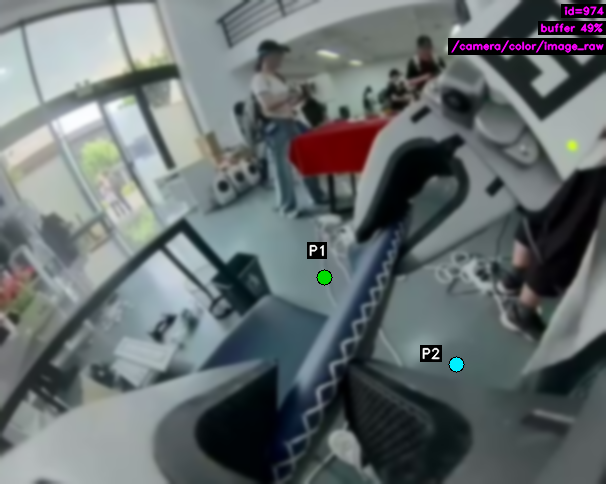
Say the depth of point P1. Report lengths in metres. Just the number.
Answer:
1.32
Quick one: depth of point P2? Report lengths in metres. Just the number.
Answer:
0.70
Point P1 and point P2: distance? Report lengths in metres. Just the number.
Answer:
0.86
